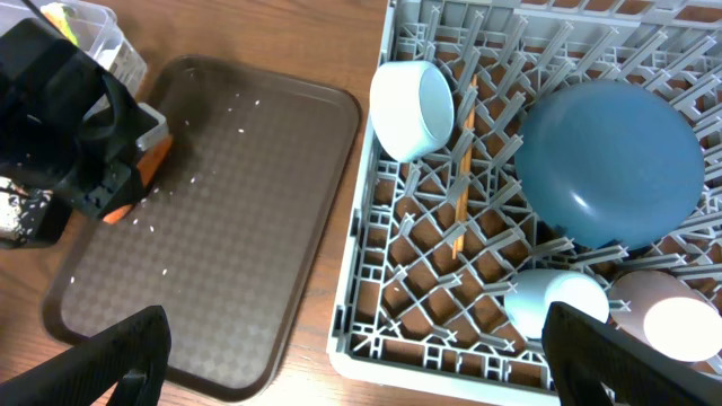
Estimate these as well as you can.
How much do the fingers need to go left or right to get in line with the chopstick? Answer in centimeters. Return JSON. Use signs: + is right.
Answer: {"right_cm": 13.1}
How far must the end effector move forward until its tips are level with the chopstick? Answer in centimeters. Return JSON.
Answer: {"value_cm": 35.9}
